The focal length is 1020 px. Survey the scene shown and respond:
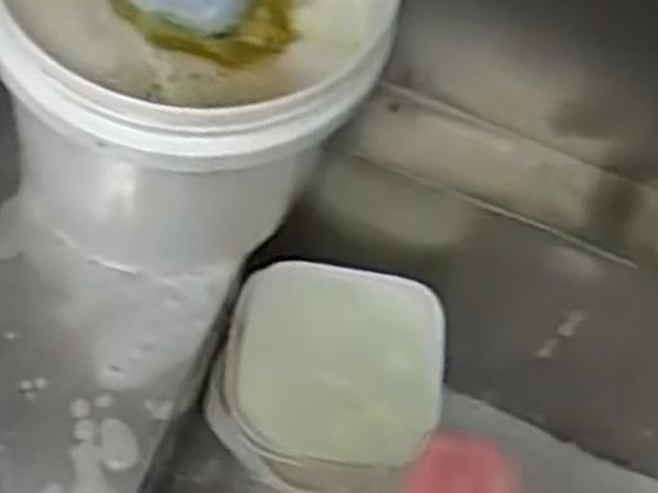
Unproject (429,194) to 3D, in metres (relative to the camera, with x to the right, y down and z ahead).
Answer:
(0.072, -0.039, 0.772)

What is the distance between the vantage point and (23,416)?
0.592 metres

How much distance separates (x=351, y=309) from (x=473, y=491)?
0.244 meters

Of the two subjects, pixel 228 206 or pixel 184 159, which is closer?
pixel 184 159

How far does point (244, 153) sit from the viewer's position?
50.4 cm

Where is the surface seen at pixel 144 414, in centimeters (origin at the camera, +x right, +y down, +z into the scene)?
(-11.0, 10.1, 60.6)

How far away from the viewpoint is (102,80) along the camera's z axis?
0.530 meters

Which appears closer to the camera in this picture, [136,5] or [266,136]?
[266,136]

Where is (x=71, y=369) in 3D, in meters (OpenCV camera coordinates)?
(-0.155, 0.075, 0.606)

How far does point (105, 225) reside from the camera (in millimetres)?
627

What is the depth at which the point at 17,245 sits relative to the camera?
24.95 inches

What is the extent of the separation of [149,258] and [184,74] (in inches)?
5.71

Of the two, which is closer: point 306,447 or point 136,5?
point 136,5

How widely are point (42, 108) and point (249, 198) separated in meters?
0.179

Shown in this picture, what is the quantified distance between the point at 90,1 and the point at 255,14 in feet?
0.303

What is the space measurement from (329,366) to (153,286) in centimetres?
19.3

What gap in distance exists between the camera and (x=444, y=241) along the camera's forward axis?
80.0 centimetres

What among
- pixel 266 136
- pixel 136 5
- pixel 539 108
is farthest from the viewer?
pixel 539 108

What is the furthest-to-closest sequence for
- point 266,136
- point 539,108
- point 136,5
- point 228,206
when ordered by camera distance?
point 539,108, point 228,206, point 136,5, point 266,136

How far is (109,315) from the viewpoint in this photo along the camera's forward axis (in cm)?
62.3

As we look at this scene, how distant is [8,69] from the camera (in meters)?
0.485

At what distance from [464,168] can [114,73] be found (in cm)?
29.3

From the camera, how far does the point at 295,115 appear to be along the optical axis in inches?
19.66
